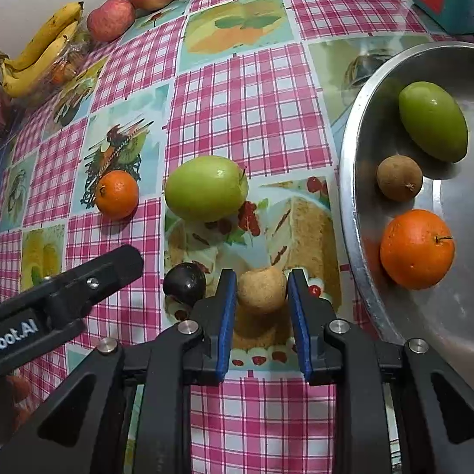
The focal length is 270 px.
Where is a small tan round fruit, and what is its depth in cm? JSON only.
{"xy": [261, 288], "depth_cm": 12.0}
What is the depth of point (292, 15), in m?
0.210
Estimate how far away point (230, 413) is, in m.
0.130
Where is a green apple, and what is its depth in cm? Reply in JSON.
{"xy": [206, 193], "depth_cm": 13.9}
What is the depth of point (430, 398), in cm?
4.4
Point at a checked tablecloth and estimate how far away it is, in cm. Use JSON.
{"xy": [252, 119], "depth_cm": 18.5}
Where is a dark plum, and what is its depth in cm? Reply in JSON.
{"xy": [184, 284], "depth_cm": 14.5}
